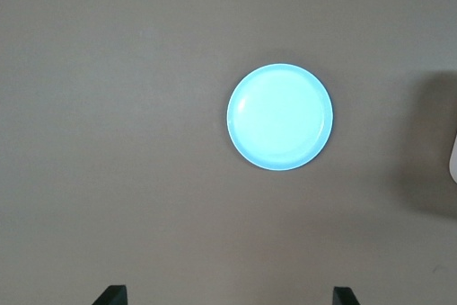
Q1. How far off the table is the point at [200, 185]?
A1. Roughly 0.0 cm.

